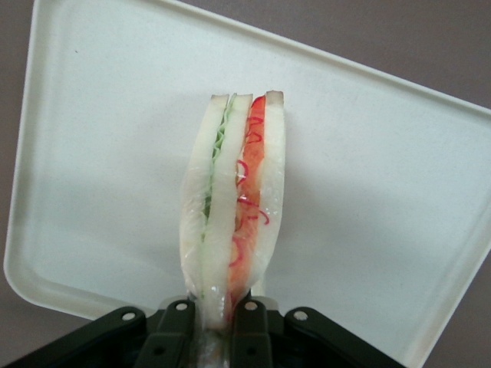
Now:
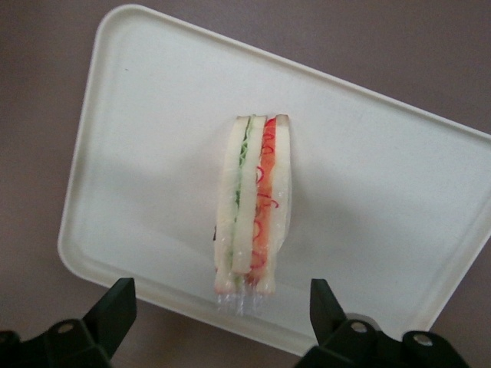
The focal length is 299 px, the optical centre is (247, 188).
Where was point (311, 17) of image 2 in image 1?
out of view
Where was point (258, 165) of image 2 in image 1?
[240, 158]
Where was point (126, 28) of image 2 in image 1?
[72, 0]
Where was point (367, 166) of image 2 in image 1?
[364, 155]
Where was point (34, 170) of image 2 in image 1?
out of view
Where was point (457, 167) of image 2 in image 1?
[464, 152]
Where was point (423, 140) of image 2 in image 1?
[426, 123]
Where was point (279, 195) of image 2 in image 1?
[268, 192]
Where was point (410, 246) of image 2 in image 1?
[415, 243]
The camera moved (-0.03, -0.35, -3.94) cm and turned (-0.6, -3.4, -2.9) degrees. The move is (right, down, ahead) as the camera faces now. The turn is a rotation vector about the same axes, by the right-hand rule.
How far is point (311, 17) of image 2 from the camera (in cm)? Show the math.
Same point in image 1: out of view, so can't triangulate
Depth by eye ≈ 24.1 cm
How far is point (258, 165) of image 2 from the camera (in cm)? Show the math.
Same point in image 1: (240, 158)
Lens distortion: small
Corrected for the turn = (240, 158) rotated by (0.6, 3.4, 2.9) degrees = (259, 155)
Parallax in y = 155 − 165 = -10 px
Pixels from centre = 155 − 188 = -33 px
Depth = (focal length × move down − pixels from centre × move ahead) / parallax = (299 × (-0.35) − (-33) × (-3.94)) / (-10) = (-104.65 − 130.02) / (-10) = -234.67 / (-10) = 23.5 cm
